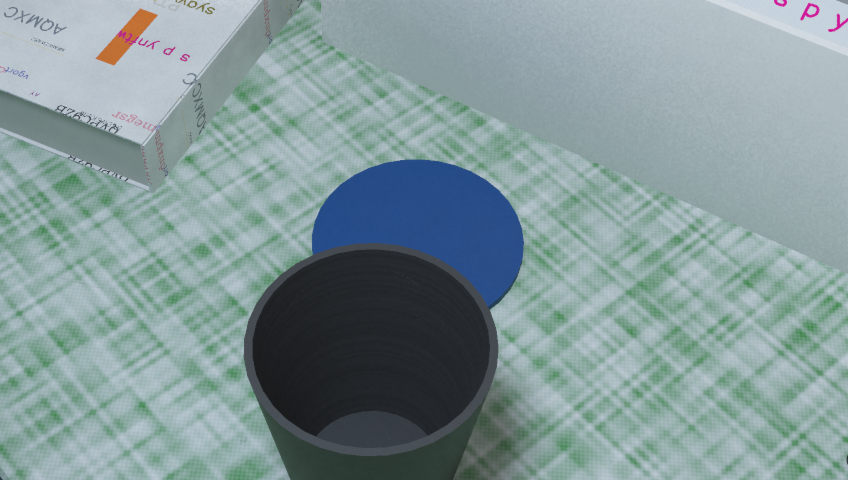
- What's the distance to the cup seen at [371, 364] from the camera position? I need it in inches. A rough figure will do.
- Around 21 inches
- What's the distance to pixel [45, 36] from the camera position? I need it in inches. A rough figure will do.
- Around 26 inches
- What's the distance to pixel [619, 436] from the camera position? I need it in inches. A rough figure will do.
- Around 22 inches
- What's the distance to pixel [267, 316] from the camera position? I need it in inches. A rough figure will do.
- Around 19 inches
